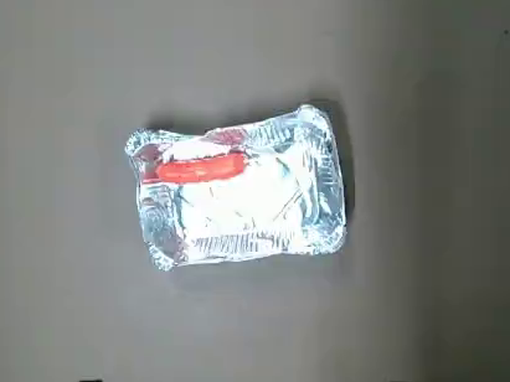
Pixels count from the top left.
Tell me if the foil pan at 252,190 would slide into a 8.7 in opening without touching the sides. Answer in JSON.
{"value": true}
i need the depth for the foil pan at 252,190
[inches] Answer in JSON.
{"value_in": 21.1}
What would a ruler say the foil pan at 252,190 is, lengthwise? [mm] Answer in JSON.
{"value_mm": 226}
